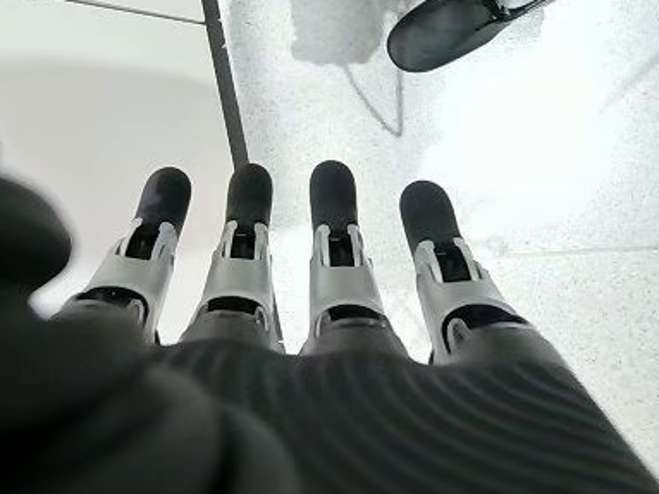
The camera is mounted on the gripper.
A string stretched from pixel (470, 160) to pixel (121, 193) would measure 34.3 cm.
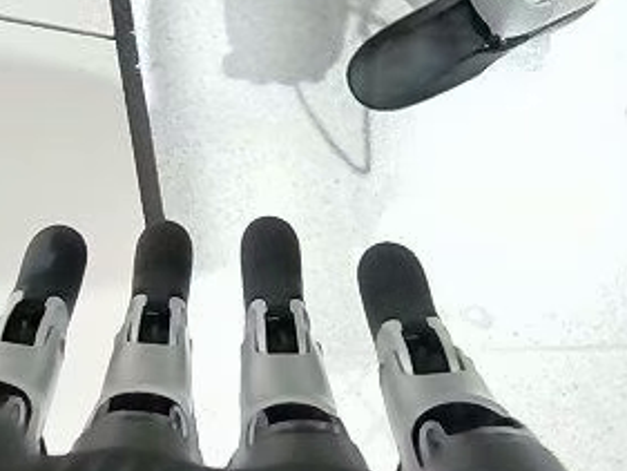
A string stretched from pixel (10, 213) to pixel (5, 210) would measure 0.3 cm.
